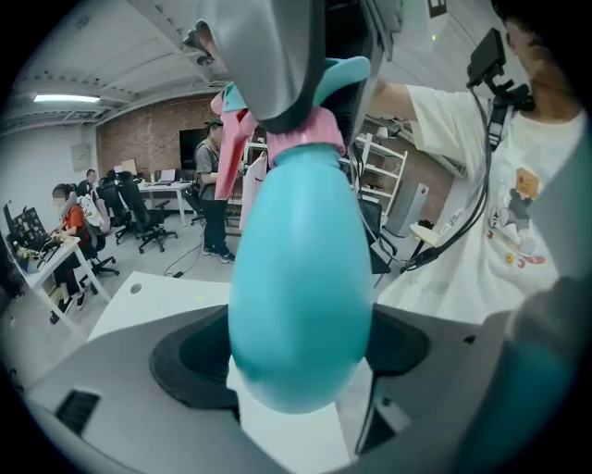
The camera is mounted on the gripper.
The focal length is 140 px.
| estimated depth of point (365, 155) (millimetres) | 2297 |
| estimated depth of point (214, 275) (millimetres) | 1643 |
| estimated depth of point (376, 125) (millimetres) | 2450 |
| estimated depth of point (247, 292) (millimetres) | 61 |
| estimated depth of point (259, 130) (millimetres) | 2141 |
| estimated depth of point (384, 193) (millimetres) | 2927 |
